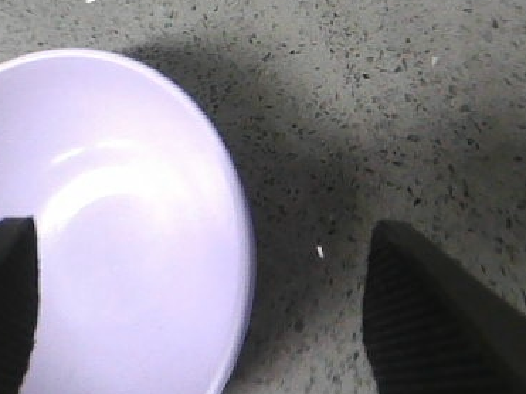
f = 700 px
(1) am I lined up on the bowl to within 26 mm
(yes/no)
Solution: No.
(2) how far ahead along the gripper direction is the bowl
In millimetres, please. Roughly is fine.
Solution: Around 113 mm to go.
